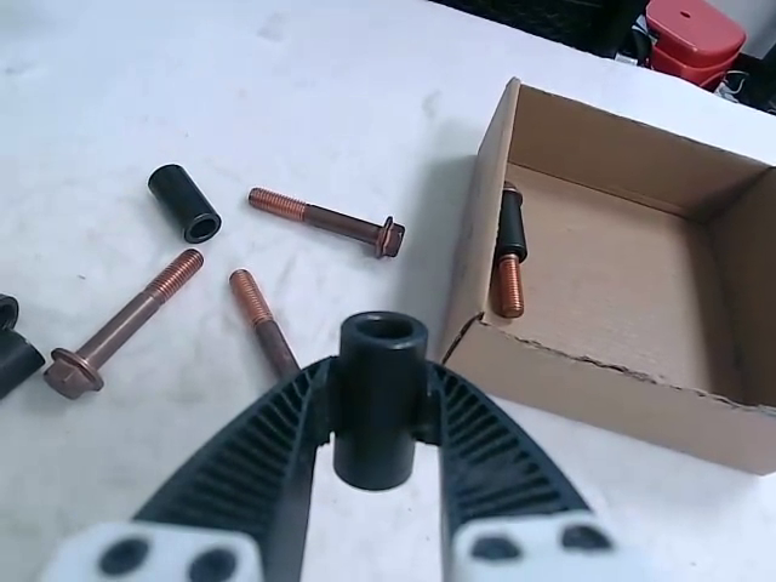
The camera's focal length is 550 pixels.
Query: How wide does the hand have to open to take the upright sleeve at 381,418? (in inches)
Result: ~0.8 inches
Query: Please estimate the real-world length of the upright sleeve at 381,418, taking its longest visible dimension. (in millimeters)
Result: ~42 millimeters
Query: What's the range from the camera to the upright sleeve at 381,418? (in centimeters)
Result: ~12.1 centimeters
